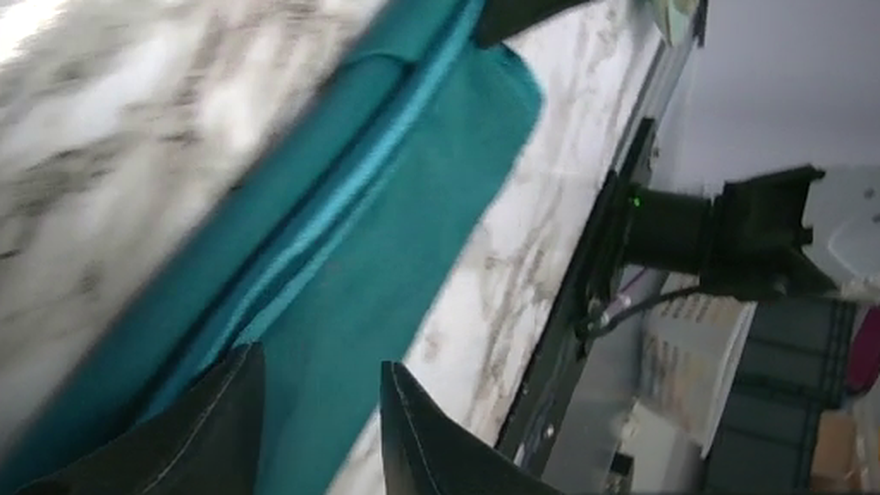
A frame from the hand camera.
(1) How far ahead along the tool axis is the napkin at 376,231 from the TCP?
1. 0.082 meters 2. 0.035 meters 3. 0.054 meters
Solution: 3
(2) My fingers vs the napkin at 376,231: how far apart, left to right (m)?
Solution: right 0.015 meters
